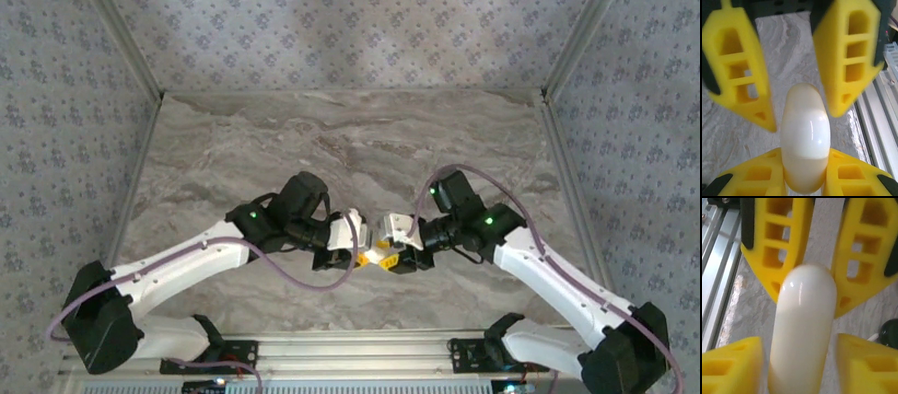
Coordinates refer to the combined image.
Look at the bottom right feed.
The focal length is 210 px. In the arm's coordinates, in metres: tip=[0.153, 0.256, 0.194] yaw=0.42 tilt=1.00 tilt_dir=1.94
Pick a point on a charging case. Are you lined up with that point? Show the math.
Charging case: at (804, 326)
Spot straight below the gripper: (798, 345)
Gap right in the picture ~ 0.000 m
Gap up in the picture ~ 0.003 m
Picture right, in the arm's axes = (cos(yaw), sin(yaw)) = (cos(0.42), sin(0.42)) = (0.913, 0.408)
Picture up, in the arm's axes = (-sin(yaw), cos(yaw)) = (-0.408, 0.913)
Move = gap right * picture right + gap up * picture up = 0.000 * (0.913, 0.408) + 0.003 * (-0.408, 0.913) = (-0.001, 0.003) m
Target = tip + move = (0.153, 0.256) + (-0.001, 0.003) = (0.152, 0.259) m
Distance to move = sqrt((-0.001)**2 + 0.003**2) = 0.003 m
Lined up (within 0.02 m)? 0.003 < 0.02, so yes
